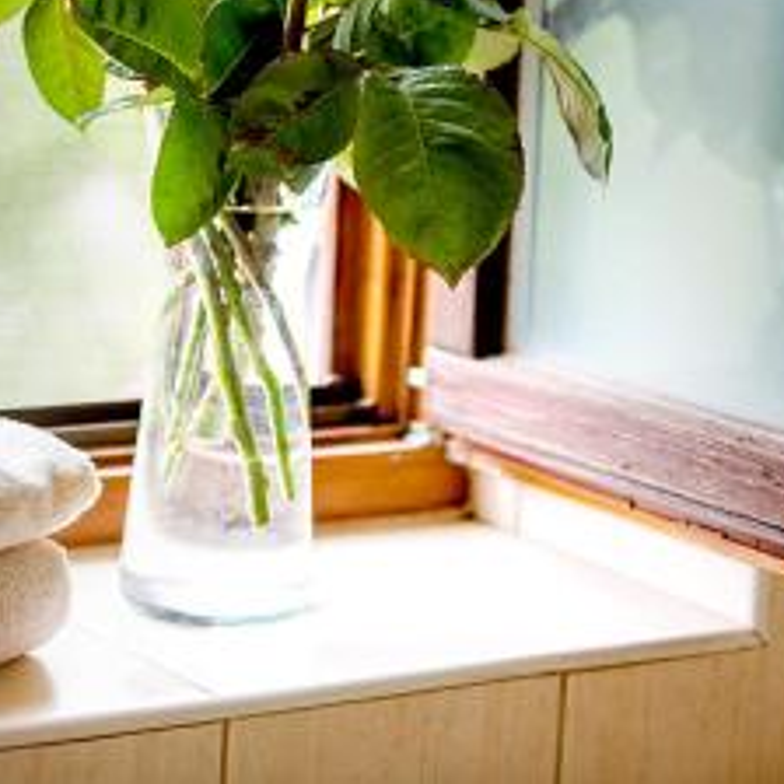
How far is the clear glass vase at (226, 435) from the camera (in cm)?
201.7
